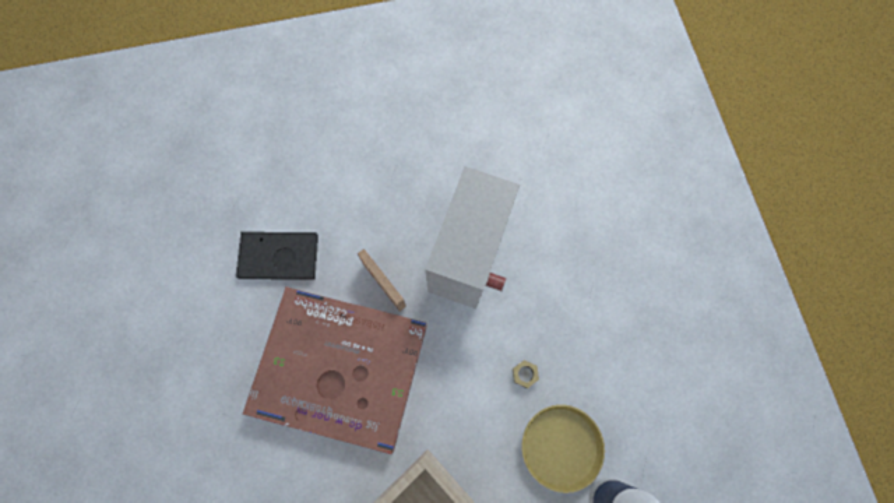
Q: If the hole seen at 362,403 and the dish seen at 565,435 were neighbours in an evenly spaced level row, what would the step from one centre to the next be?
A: 8.3in
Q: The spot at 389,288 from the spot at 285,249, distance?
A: 5.5in
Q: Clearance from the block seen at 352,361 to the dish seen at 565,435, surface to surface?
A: 4.9in
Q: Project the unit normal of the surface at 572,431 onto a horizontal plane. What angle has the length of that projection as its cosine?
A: 90 degrees
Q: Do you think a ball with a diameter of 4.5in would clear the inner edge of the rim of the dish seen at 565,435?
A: nope
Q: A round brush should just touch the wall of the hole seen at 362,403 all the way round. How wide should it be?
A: 0.5in
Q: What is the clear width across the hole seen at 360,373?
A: 0.6in
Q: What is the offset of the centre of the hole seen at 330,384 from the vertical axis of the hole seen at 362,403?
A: 1.5in
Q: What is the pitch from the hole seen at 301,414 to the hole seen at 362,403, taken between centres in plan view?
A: 2.5in
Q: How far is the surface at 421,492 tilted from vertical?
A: 90 degrees
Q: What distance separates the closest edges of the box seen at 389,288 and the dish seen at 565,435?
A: 7.0in
